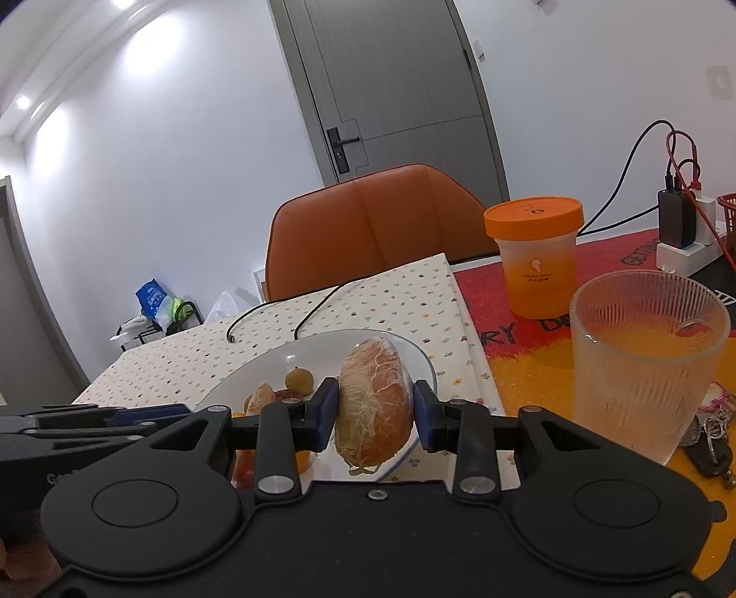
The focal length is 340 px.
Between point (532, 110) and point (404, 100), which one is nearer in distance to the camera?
point (532, 110)

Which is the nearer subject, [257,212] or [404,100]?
[404,100]

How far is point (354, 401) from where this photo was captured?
12.5cm

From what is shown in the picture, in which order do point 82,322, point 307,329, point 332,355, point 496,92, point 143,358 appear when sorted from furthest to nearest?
point 82,322, point 496,92, point 143,358, point 307,329, point 332,355

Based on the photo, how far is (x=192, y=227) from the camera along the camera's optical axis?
1723mm

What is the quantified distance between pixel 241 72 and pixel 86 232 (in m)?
1.550

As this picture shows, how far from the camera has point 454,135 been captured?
4.920 feet

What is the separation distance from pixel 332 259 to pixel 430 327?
0.357 metres

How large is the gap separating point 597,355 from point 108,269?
8.568 feet

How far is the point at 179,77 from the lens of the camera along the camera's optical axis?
1.359 metres

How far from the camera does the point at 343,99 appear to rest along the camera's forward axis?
1446 mm

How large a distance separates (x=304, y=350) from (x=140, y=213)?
2.037m

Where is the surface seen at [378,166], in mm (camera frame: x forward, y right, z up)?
(1577, 3, 671)

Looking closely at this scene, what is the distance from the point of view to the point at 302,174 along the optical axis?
1.608 m

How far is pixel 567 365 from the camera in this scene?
248 mm

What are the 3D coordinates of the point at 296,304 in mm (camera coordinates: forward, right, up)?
(537, -129, 2)

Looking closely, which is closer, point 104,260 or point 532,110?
point 532,110

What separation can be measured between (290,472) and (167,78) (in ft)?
7.175

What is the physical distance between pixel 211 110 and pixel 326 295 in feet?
5.222

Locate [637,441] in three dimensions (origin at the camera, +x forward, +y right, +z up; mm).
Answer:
(121, 125, -66)

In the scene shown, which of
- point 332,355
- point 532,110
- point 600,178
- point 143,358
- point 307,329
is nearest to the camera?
point 332,355

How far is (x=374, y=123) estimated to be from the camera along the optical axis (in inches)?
58.76

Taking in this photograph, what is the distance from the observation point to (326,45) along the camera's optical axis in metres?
1.324
